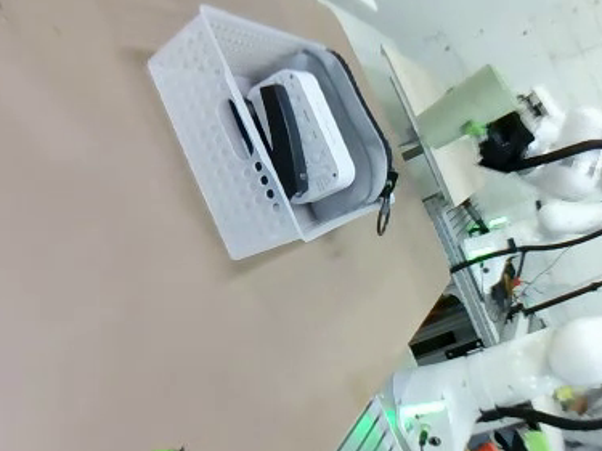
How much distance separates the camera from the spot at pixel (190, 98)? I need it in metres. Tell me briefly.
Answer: Relative to the camera, the spot at pixel (190, 98) sits at a depth of 0.477 metres.
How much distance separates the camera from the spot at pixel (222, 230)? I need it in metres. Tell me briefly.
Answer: Relative to the camera, the spot at pixel (222, 230) sits at a depth of 0.488 metres.
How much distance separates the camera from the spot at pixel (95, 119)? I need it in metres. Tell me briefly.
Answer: Relative to the camera, the spot at pixel (95, 119) sits at a depth of 0.408 metres.
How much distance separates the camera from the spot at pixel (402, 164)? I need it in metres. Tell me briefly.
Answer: Relative to the camera, the spot at pixel (402, 164) sits at a depth of 1.093 metres.
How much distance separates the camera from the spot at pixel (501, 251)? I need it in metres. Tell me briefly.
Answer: Relative to the camera, the spot at pixel (501, 251) sits at a depth of 2.291 metres.
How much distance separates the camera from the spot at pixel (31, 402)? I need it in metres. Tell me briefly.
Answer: Relative to the camera, the spot at pixel (31, 402) sits at a depth of 0.274 metres.
